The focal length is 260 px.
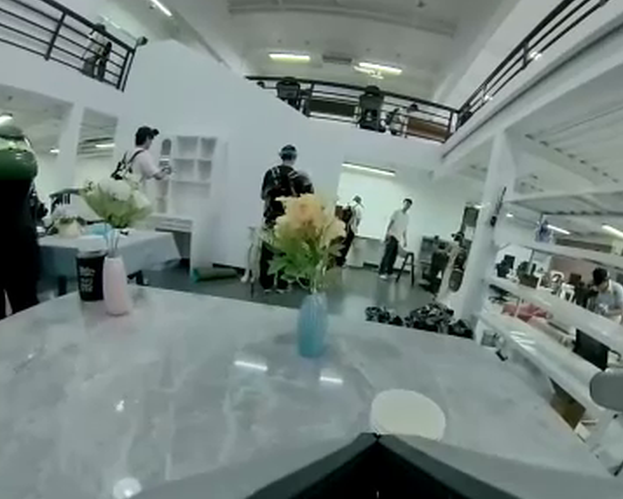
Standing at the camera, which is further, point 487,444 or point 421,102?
point 421,102

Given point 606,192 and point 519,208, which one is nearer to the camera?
point 606,192

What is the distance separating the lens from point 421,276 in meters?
4.99

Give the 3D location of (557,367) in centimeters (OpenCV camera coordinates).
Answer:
(165.5, 75.2, 117.1)

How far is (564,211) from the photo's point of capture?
1.90m

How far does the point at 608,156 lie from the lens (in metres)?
1.95

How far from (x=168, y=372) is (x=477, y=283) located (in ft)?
9.62

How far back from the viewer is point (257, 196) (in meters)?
3.75

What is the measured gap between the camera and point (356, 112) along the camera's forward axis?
509.4cm

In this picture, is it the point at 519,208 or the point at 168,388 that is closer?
the point at 168,388

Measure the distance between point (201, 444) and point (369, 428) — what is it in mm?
208

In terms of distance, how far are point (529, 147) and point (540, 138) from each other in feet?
0.75

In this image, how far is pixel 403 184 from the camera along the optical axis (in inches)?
207.62

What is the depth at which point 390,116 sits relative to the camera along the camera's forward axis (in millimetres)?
4943

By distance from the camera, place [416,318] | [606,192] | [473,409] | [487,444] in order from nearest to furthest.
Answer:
1. [487,444]
2. [473,409]
3. [606,192]
4. [416,318]

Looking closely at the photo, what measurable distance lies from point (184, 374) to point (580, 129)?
361.5 centimetres

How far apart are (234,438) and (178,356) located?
214mm

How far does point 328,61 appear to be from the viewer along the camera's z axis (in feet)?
18.16

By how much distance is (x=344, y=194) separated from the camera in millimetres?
5421

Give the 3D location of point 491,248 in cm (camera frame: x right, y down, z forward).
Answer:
(190.1, -7.9, 242.8)

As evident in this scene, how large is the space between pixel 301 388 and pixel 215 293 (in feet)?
9.27

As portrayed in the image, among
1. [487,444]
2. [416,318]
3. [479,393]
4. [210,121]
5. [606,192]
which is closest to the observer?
[487,444]

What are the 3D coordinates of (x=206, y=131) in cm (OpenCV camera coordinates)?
(-148.6, -165.3, 370.2)
